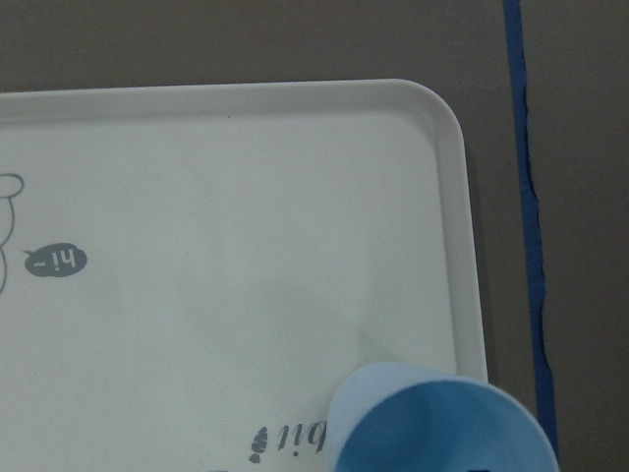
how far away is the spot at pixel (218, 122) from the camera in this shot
About 235 millimetres from the camera.
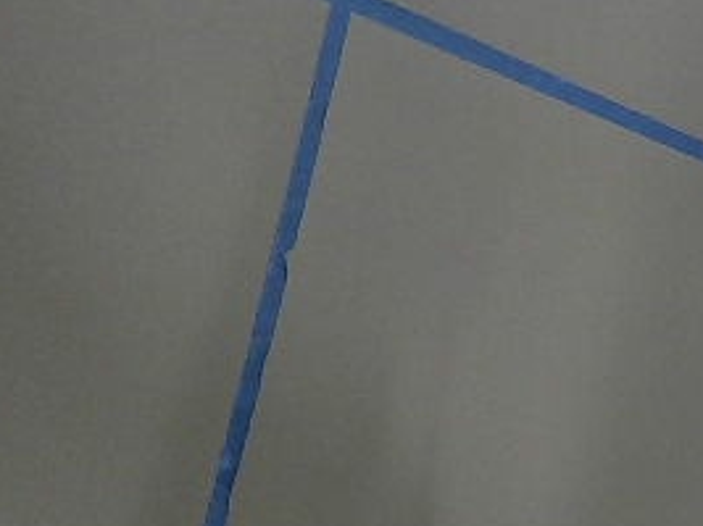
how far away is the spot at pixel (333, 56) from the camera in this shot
About 480 millimetres from the camera.
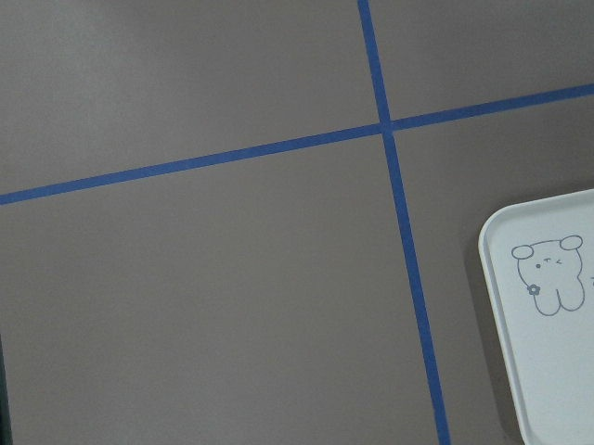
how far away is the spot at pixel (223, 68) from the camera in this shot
About 413 millimetres from the camera.
